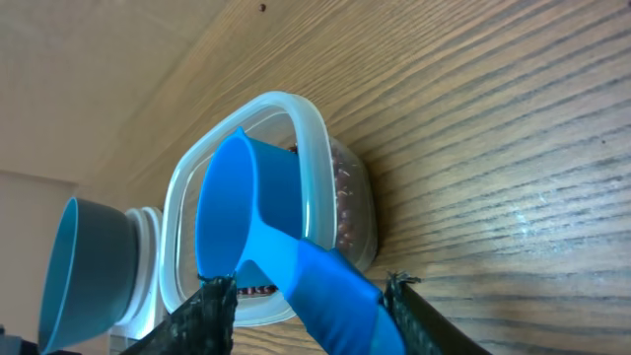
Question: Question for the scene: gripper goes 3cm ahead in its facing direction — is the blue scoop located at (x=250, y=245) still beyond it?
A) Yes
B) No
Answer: A)

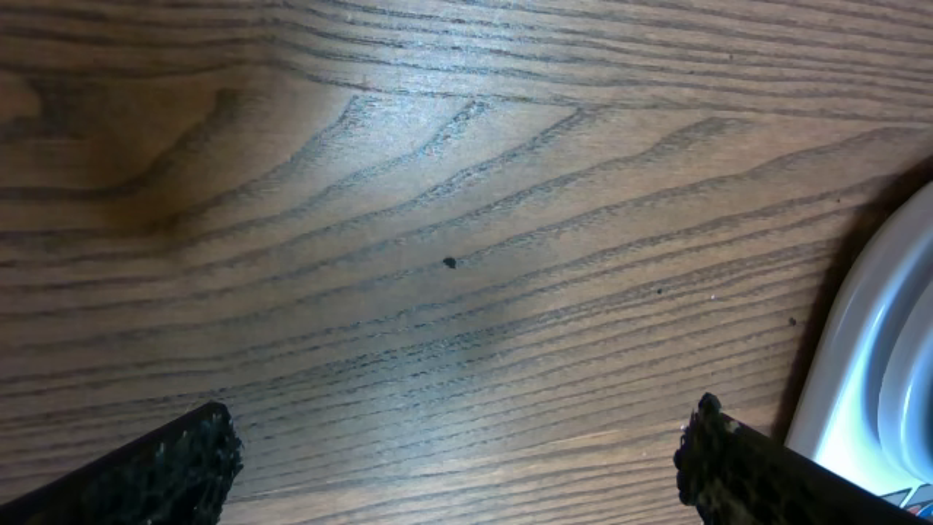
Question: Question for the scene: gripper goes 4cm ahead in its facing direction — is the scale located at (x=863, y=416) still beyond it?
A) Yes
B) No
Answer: A)

